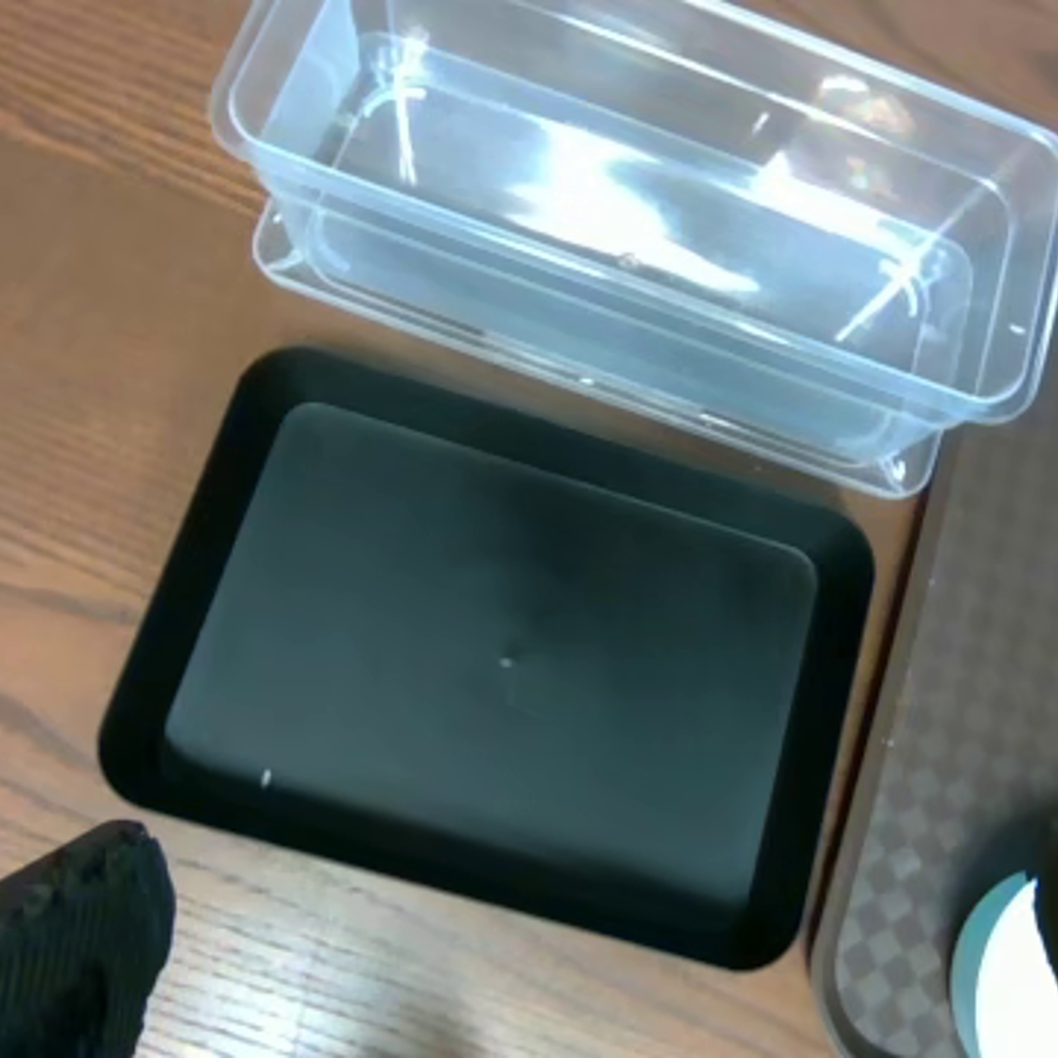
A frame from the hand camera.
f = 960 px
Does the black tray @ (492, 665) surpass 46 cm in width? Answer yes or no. no
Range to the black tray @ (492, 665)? 15.7 in
